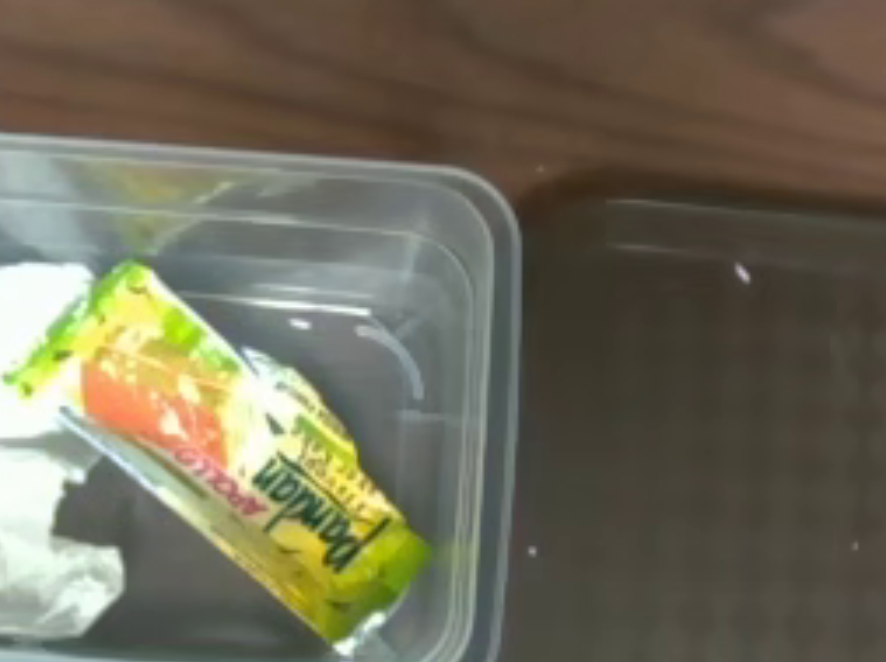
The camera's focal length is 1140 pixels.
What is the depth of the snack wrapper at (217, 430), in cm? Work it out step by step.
Real size ≈ 13.1 cm
Edges: (70, 311), (405, 582)
Size in pixels = √((405 − 70)² + (582 − 311)²) = 431 px
Depth = focal length × real size ÷ size in pixels = 1140 × 13.1 ÷ 431 = 34.6 cm
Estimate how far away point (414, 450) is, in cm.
36.9
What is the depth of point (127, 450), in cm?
34.5
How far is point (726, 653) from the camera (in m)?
0.37
